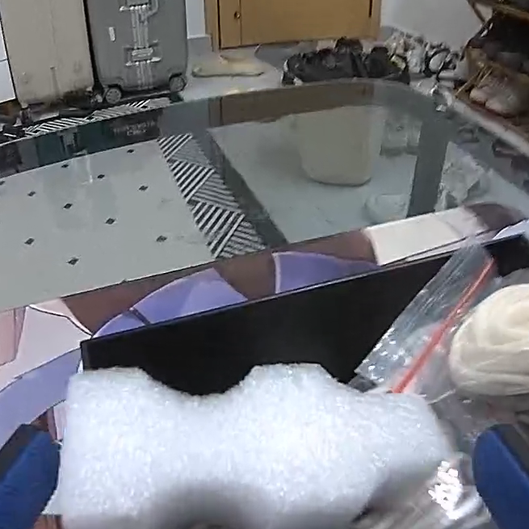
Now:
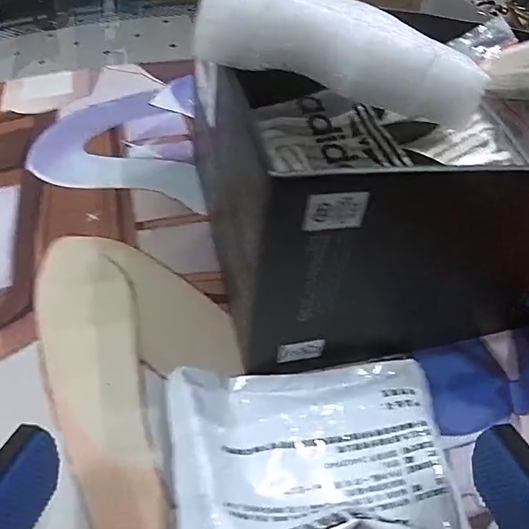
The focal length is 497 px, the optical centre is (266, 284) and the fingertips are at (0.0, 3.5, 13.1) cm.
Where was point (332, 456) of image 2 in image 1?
out of view
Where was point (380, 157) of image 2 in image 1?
out of view
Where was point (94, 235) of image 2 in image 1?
out of view
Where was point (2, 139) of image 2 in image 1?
out of view
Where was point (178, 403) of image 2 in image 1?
out of view
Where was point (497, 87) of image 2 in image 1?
[472, 390]
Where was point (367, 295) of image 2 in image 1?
out of view
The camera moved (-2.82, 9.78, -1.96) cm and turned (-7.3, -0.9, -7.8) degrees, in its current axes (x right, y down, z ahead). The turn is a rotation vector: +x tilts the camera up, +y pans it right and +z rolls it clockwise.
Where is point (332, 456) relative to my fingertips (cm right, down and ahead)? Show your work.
In image 1: out of view, so can't triangulate
Depth: about 12.6 cm
Right of the camera: about 1.7 cm
Down from the camera: about 4.6 cm
From the fingertips = (right, down, depth) - fingertips = (1.7, 4.6, 12.6) - (0.0, 3.5, 13.1) = (1.7, 1.1, -0.5) cm
Would closing now pinch that exact spot? yes
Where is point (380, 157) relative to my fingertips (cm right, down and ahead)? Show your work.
In image 1: out of view, so can't triangulate
Depth: about 14.9 cm
Right of the camera: about 3.6 cm
Down from the camera: about -4.0 cm
From the fingertips = (right, down, depth) - fingertips = (3.6, -4.0, 14.9) - (0.0, 3.5, 13.1) = (3.6, -7.5, 1.8) cm
Would closing now pinch that exact spot? no
